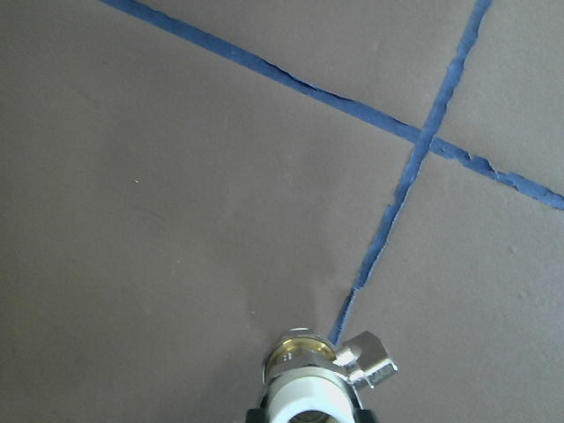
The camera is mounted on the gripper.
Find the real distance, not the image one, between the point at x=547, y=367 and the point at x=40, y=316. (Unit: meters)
0.325 meters
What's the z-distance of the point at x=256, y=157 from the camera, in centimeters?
26.1 centimeters
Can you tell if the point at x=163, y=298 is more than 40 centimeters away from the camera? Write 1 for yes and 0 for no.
0
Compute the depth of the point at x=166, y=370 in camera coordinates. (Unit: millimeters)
257 millimeters
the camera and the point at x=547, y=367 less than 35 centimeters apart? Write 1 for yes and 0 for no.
1
